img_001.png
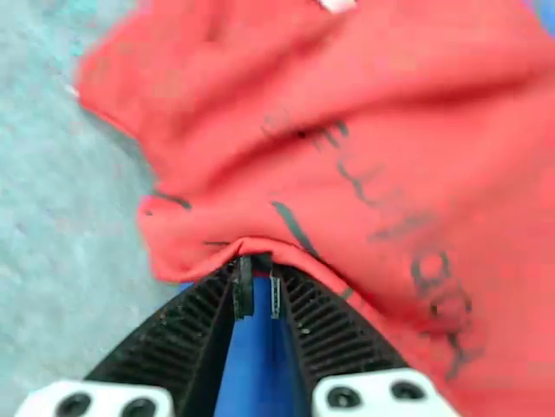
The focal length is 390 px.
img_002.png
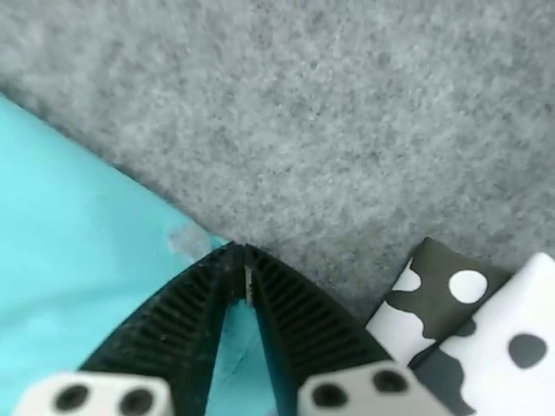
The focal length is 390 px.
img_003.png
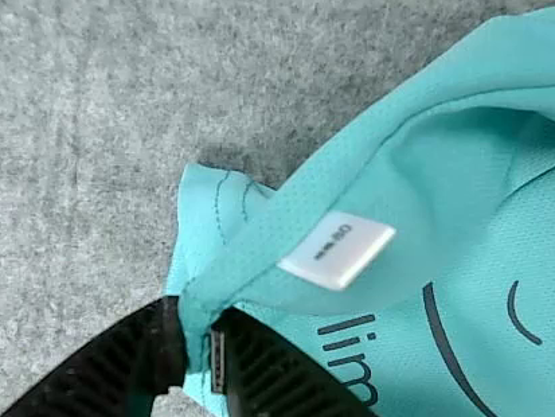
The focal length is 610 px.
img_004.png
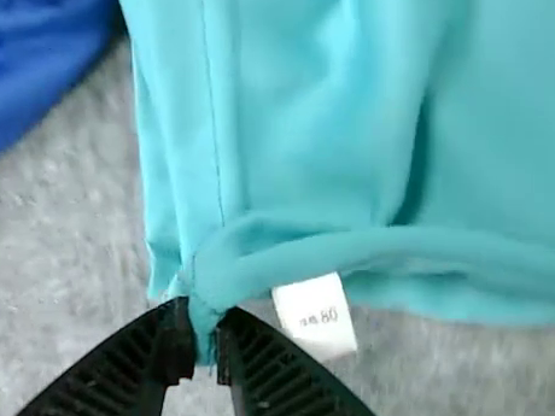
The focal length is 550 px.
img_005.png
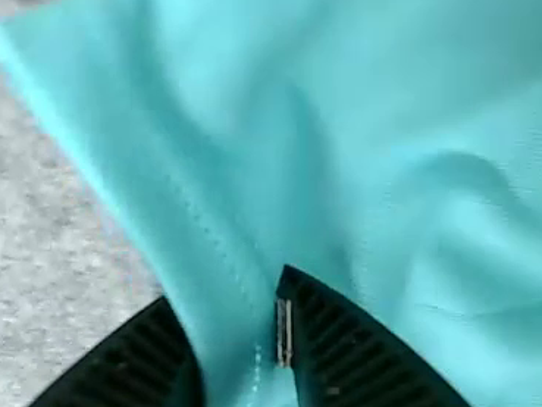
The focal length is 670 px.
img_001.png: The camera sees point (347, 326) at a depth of 9.5 cm.
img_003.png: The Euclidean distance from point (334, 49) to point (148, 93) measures 5.4 cm.
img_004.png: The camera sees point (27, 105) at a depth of 13.5 cm.
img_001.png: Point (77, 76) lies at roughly 17.7 cm from the camera.
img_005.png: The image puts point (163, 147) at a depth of 12.1 cm.
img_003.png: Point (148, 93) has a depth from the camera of 17.2 cm.
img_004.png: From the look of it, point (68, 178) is 15.1 cm from the camera.
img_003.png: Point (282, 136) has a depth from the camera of 17.9 cm.
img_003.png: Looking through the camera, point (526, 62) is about 13.5 cm away.
